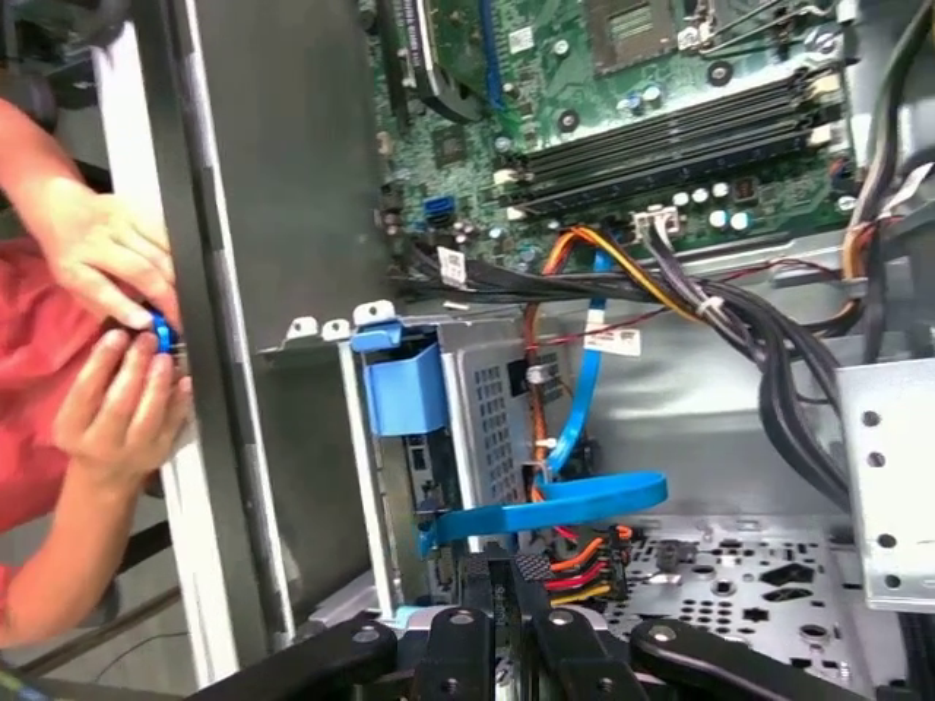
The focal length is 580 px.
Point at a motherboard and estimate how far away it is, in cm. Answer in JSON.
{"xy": [536, 117], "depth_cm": 31.6}
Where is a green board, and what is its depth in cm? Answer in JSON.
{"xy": [557, 72], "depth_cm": 30.9}
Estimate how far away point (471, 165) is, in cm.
33.6
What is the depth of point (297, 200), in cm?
27.7
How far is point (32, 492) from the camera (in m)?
0.634
